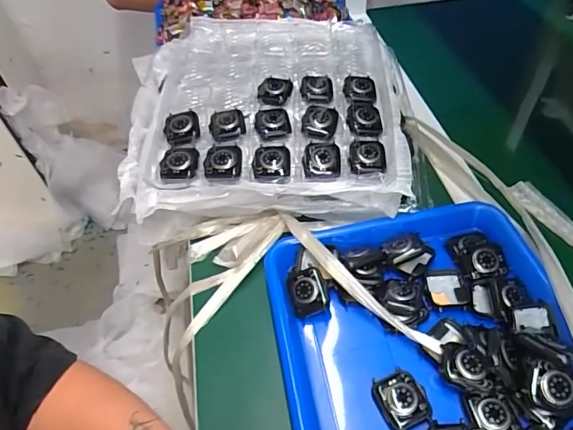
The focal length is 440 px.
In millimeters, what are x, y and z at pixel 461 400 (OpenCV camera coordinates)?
(141, 149, 344)

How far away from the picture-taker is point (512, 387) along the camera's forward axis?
1.100 ft

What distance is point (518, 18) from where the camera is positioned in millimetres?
934

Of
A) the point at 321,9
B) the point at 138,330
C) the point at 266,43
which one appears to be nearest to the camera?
the point at 266,43

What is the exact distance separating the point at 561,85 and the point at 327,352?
769 mm

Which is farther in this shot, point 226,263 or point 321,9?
point 321,9

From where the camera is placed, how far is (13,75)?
126.6cm

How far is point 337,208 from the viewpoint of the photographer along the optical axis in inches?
18.03

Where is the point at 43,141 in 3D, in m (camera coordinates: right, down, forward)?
(-0.690, -0.206, 1.319)

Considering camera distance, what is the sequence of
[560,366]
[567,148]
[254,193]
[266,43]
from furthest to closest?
[567,148] → [266,43] → [254,193] → [560,366]

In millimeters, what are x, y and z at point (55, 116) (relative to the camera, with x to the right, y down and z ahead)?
(-650, -276, 1308)

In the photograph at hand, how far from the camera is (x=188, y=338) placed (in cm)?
41.6

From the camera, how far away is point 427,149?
54.8 centimetres

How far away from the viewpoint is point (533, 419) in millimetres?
324

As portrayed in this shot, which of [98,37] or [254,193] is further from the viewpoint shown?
[98,37]

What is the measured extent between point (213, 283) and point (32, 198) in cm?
112.4

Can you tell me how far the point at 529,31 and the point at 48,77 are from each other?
1.454m

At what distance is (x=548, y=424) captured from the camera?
0.319 m

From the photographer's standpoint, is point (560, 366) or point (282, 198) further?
point (282, 198)

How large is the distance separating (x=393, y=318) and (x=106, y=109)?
149.0cm

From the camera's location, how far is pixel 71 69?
1512 millimetres

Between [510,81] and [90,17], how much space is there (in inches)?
45.62

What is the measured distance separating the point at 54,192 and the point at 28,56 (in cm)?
48.1
